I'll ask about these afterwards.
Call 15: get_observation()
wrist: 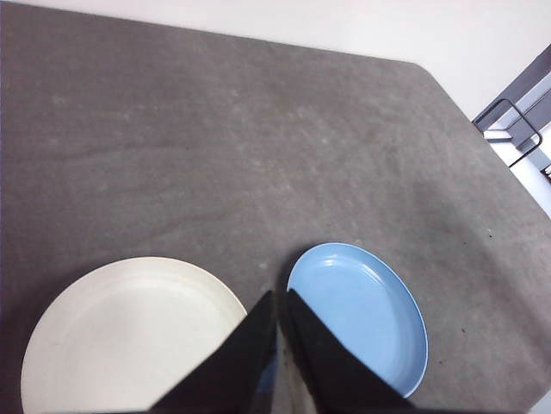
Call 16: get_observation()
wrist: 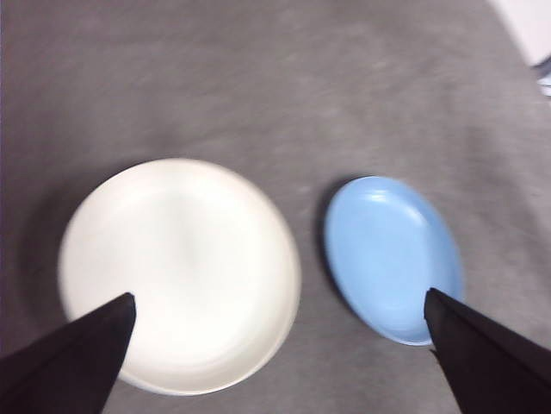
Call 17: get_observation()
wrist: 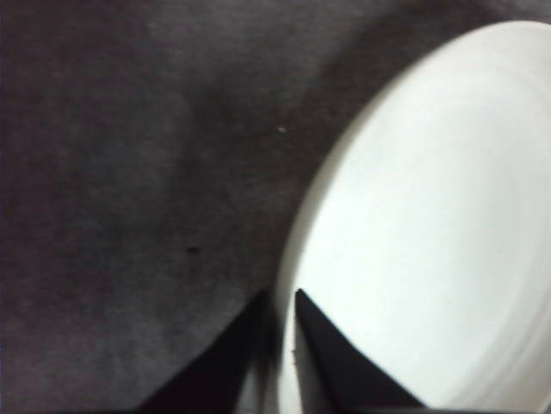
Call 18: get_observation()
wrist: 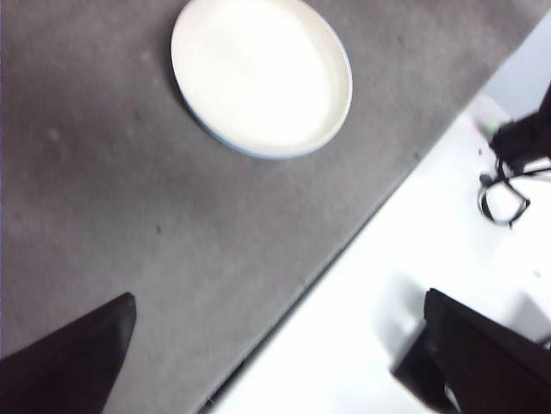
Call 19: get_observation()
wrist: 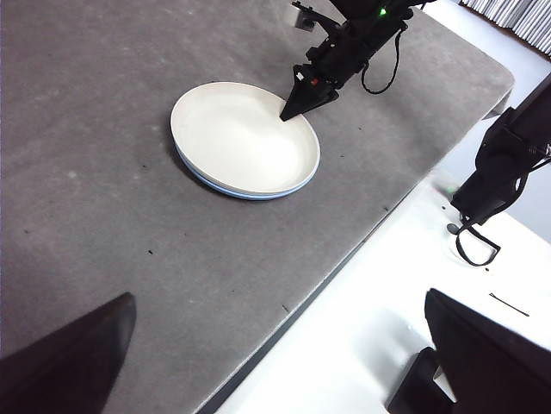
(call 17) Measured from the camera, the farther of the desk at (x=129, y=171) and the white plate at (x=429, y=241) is the white plate.
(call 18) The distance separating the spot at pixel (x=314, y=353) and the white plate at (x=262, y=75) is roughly 31.0 centimetres.
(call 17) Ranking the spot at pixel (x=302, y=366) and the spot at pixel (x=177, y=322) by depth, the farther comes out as the spot at pixel (x=177, y=322).
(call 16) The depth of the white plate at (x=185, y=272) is 35.8 centimetres.
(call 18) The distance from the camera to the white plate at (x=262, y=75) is 44.5 centimetres.
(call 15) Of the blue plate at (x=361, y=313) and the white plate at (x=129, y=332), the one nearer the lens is the white plate.
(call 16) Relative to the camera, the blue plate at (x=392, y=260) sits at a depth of 47.5 centimetres.
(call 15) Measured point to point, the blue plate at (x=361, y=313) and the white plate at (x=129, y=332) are 28.0 centimetres apart.
